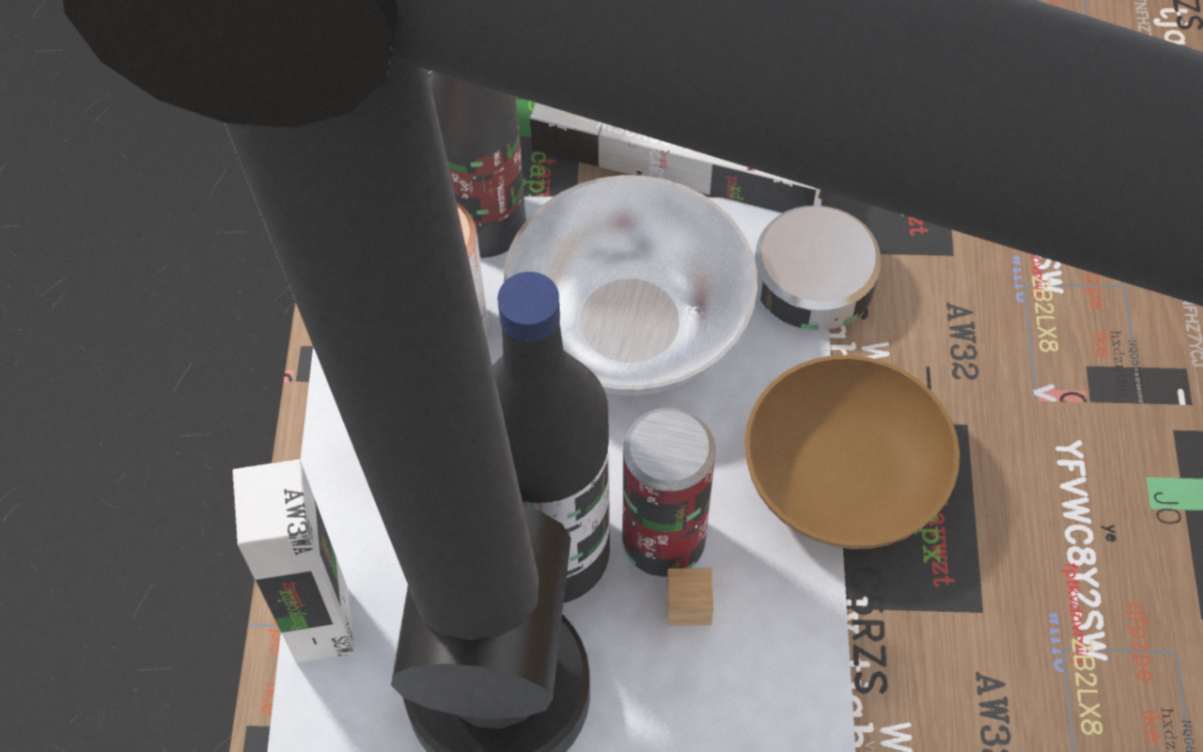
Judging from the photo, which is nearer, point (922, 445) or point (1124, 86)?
point (1124, 86)

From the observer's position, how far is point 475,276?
1.06 meters

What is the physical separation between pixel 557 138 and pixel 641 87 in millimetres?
774

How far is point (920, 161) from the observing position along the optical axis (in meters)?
0.43

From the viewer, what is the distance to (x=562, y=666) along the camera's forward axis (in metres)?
0.99

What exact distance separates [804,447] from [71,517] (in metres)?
1.08

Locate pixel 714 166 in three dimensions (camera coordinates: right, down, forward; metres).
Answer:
(0.079, -0.146, 1.168)

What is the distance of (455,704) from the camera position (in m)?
0.90

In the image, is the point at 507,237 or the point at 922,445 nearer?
the point at 922,445

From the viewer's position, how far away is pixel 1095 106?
42.3cm

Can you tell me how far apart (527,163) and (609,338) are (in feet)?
0.54

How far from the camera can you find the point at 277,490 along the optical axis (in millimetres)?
885

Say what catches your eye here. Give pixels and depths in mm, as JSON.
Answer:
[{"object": "box", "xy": [293, 559], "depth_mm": 898}, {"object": "can", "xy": [817, 267], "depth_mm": 1126}]

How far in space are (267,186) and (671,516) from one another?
0.49 meters

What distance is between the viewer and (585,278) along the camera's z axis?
3.798 ft

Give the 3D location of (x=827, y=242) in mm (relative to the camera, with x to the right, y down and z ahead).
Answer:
(154, -90, 1136)

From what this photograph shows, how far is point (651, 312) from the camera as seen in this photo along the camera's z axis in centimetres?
114.6

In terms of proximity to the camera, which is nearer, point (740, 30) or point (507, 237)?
point (740, 30)
